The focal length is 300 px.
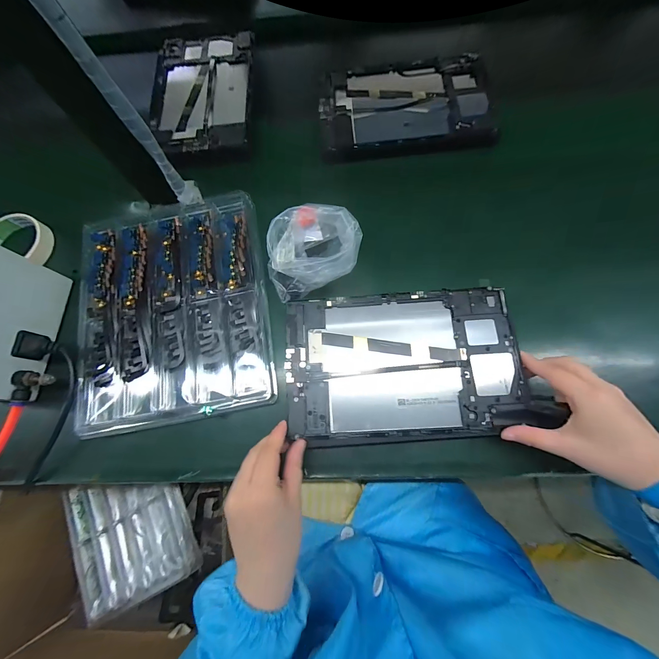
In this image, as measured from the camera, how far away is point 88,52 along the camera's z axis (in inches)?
9.83

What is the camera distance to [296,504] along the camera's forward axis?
265 millimetres

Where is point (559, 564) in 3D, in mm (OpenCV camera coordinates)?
(645, 660, 829)

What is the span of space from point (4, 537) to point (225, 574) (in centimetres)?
48.0

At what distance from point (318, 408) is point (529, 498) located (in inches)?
38.29

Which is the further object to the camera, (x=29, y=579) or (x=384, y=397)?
(x=29, y=579)

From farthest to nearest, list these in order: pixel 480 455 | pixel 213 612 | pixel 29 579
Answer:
pixel 29 579 → pixel 480 455 → pixel 213 612

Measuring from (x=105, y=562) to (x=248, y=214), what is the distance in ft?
2.19

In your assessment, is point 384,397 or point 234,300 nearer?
point 384,397

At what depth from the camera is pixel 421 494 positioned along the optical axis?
1.371 ft

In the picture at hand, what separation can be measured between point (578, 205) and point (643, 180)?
8.0 cm

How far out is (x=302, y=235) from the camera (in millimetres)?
343

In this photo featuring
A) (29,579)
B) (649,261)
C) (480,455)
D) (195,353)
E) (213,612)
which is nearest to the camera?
(213,612)

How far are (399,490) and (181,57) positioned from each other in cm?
75.0

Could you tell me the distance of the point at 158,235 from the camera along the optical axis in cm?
38.3

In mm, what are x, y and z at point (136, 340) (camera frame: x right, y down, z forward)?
(-227, 13, 346)

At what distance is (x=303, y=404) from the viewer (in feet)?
1.00

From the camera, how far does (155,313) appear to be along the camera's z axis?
0.35 m

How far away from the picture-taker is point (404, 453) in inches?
12.88

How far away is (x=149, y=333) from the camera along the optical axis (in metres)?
0.35

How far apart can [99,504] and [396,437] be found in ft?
2.03

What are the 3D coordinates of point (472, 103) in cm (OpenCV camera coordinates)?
(19.6, -31.0, 40.7)

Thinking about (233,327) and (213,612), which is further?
(233,327)
